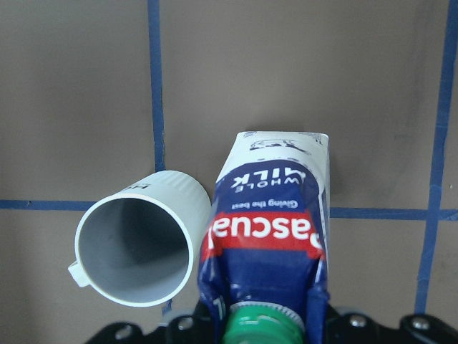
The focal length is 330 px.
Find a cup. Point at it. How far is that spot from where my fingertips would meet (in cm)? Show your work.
Where the fingertips would meet: pixel (254, 292), depth ≈ 16.0 cm
Cup: pixel (139, 236), depth ≈ 30.6 cm
Ahead = object depth − fingertip depth = 30.6 − 16.0 = 14.6 cm
Right of the fingertips ≈ -9.6 cm
Down from the fingertips ≈ 0.2 cm
Straight-line distance = √(ahead² + right² + down²) = √(14.6² + (-9.6)² + 0.2²) = 17.5 cm
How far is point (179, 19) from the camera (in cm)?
28.3
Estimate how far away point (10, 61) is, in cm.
30.9
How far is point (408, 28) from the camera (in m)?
0.26
